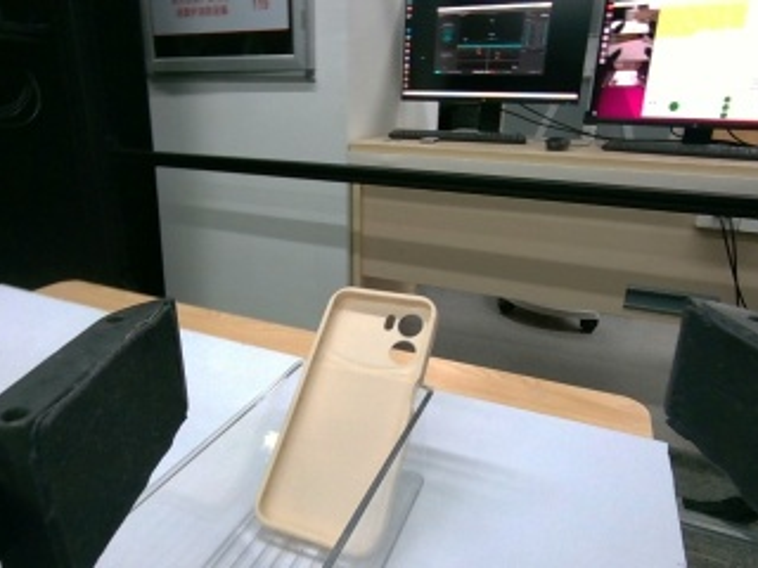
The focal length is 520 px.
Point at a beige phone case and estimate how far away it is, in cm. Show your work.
Position in the image: (351, 405)
Edge pixels: (304, 537), (393, 295)
Span in pixels = √((393 - 304)² + (537 - 295)²) = 258 px
Physical span ≈ 16.6 cm
Distance from the camera = focal length × physical span / span in pixels = 520 × 16.6 / 258 = 33.5 cm
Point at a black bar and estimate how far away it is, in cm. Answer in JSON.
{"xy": [519, 188], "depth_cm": 108.3}
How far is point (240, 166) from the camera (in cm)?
134.9
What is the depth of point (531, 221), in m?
1.411
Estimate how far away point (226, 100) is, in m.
1.637
